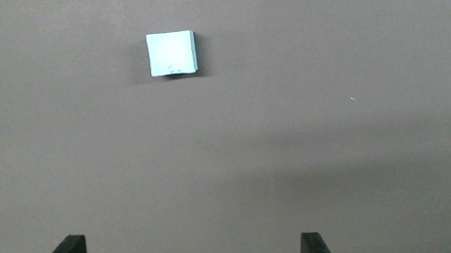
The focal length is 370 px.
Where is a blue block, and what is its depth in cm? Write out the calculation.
Pixel: (172, 54)
Edges: (150, 55), (195, 51)
Size in the image = √((195 - 150)² + (55 - 51)²) = 45 px
Physical size ≈ 6.4 cm
Distance from the camera = focal length × physical size / size in the image = 370 × 6.4 / 45 = 52.6 cm
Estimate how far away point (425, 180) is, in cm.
60.3
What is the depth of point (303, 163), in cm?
59.9
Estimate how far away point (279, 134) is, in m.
0.590
